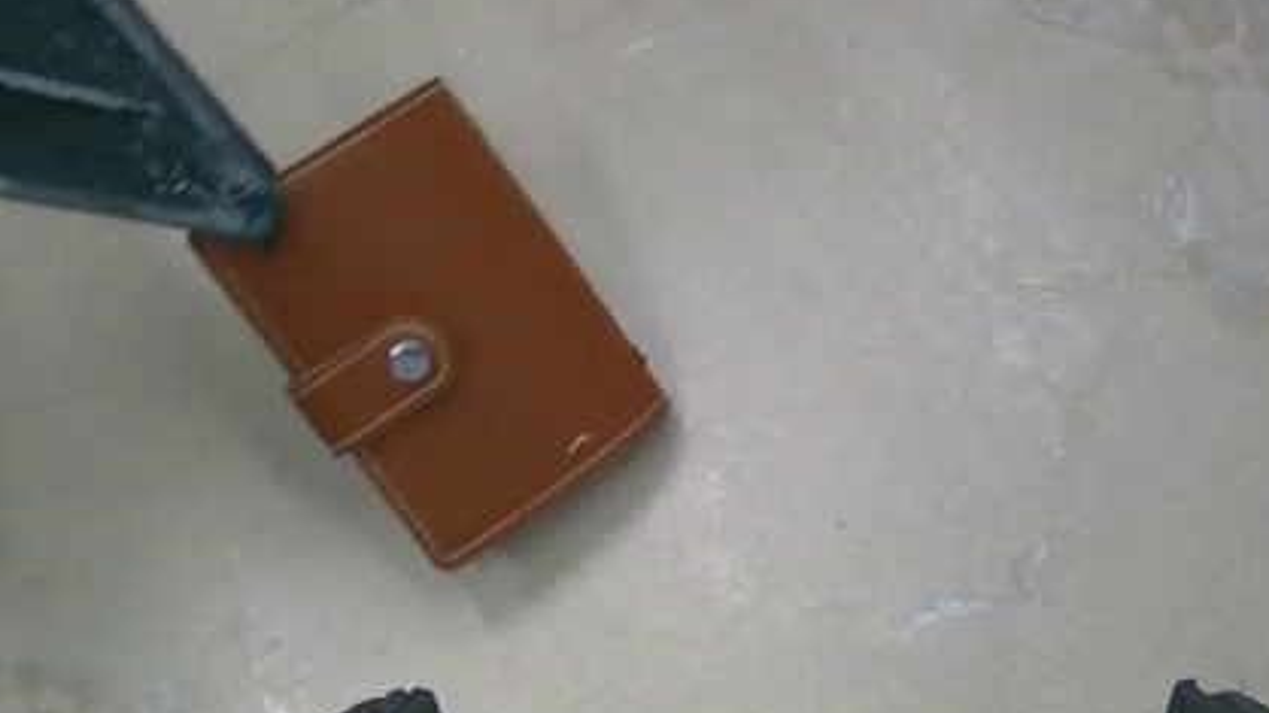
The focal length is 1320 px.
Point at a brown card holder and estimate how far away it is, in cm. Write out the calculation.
Position in the image: (472, 383)
Endpoints: (308, 158), (554, 500)
Span in pixels = sqrt((554 - 308)^2 + (500 - 158)^2) = 421 px
Actual span ≈ 10.0 cm
Depth = focal length * actual span / span in pixels = 1320 * 10.0 / 421 = 31.4 cm
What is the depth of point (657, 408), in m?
0.344
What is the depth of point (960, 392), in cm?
36.3
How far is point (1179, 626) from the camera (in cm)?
33.3
